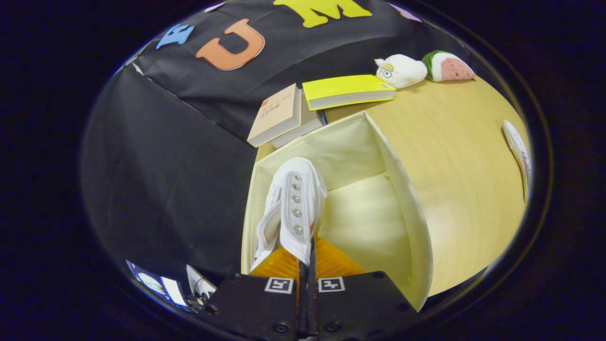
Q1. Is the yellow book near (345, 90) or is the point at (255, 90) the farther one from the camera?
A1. the point at (255, 90)

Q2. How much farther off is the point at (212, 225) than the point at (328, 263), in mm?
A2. approximately 557 millimetres

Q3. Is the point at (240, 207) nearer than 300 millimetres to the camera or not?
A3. nope

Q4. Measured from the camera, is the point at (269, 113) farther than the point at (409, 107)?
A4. yep

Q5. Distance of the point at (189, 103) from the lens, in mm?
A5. approximately 578 millimetres

